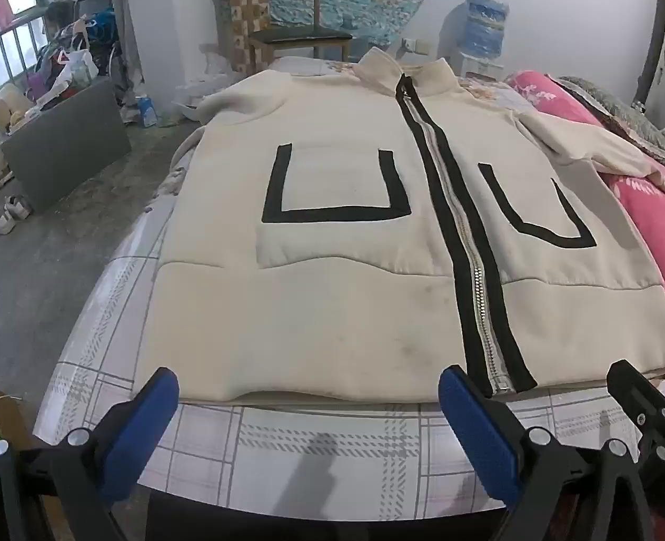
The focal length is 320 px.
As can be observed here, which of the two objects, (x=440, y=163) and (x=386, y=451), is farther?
(x=440, y=163)

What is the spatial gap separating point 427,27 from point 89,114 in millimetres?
1942

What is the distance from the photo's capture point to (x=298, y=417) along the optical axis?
0.163m

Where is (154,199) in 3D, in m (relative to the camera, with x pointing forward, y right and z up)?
(0.279, -0.174, 0.071)

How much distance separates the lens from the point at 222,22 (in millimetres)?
1490

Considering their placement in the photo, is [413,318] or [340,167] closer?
[413,318]

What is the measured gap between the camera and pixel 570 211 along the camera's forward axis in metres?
0.295

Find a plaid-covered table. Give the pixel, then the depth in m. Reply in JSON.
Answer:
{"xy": [306, 452], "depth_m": 0.152}

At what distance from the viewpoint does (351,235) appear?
0.245 meters

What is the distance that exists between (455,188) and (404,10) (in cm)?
194.8

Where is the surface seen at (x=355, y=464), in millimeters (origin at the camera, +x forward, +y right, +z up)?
(150, 14, -102)

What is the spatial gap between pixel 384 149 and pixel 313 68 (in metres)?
0.369

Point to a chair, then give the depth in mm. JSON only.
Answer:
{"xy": [302, 31], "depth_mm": 1239}

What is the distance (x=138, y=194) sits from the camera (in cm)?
104.0

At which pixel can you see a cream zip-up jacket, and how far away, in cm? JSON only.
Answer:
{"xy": [338, 262], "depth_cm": 22.9}

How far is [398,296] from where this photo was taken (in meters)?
0.214

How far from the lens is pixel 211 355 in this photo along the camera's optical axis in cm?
18.0

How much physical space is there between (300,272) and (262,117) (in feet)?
0.791

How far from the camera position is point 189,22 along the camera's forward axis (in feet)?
4.116
